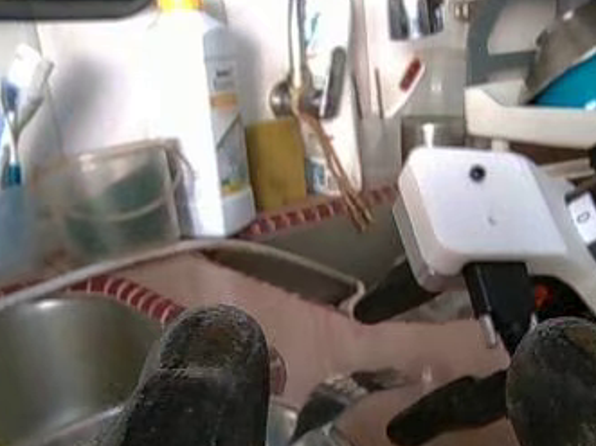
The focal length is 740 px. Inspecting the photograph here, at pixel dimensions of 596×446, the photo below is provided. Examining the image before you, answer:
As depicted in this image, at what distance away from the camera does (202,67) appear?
65.5cm

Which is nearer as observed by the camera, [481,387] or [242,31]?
[481,387]

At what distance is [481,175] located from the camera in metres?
0.256

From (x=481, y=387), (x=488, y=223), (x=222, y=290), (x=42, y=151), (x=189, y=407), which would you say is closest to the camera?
(x=189, y=407)

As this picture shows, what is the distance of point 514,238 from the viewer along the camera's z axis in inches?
9.41

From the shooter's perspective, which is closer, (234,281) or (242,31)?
(234,281)

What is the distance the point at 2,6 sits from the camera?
24.46 inches

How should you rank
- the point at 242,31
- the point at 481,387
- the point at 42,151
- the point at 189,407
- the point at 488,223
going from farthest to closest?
the point at 242,31 → the point at 42,151 → the point at 481,387 → the point at 488,223 → the point at 189,407

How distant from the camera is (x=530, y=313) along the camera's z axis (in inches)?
9.06

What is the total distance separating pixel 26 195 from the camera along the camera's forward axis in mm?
610

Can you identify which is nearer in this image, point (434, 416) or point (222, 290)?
point (434, 416)

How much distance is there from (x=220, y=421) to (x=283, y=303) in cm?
44.1

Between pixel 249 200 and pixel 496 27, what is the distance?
43.5 centimetres

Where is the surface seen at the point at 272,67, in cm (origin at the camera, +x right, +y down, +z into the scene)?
(-2.7, -17.0, 82.2)

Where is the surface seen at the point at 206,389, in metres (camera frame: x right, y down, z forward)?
(-0.010, 0.018, 0.076)

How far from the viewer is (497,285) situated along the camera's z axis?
0.232 metres

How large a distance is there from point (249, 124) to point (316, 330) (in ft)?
1.230

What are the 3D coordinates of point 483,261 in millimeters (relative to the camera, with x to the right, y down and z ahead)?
(61, 13, 235)

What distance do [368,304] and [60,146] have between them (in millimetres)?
437

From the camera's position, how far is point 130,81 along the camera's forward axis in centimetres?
71.4

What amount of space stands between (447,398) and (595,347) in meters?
0.206

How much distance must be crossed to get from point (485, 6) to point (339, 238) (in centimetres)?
36.8

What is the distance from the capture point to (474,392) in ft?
0.915
